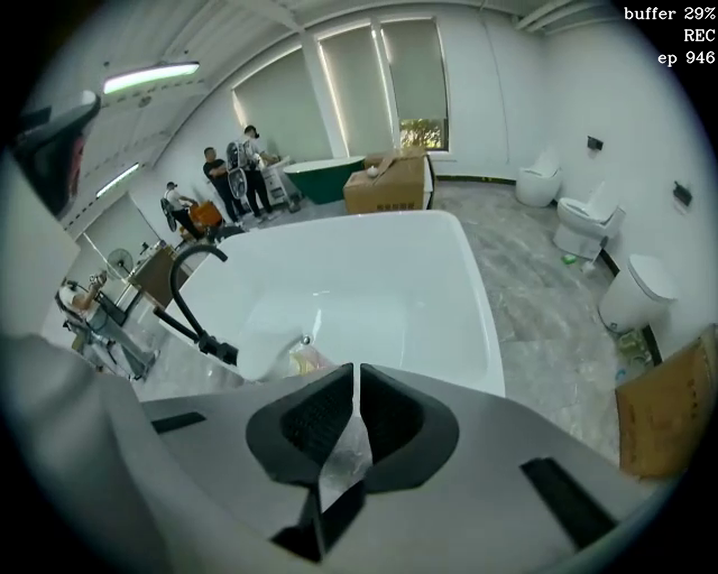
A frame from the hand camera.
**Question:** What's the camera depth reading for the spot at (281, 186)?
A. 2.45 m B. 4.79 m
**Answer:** A

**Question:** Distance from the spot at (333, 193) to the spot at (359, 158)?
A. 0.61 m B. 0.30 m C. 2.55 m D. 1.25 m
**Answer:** A

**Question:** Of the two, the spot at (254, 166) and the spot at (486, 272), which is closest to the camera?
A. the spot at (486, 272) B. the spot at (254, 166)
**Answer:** A

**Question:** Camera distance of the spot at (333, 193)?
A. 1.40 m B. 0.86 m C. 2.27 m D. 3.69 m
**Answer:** C

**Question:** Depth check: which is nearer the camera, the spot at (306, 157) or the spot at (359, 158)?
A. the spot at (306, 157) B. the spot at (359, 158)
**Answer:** B

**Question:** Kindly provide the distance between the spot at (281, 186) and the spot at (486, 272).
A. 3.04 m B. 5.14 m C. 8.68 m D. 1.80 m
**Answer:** A

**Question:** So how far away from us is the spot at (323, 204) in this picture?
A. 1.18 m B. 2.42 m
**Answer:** B

